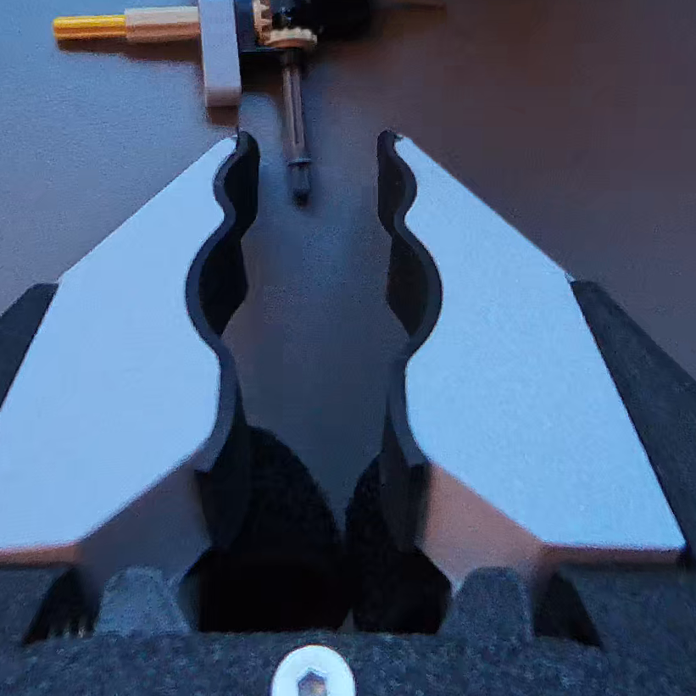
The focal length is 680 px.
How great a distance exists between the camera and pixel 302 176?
14.8 cm

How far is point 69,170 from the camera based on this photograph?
0.14 metres

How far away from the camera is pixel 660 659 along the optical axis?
6.2 centimetres

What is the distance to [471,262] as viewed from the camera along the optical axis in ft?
0.33

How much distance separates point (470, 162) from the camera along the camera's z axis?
165 mm

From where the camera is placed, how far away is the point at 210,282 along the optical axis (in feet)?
0.33

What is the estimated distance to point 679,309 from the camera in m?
0.18

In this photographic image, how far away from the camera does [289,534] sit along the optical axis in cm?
14.2
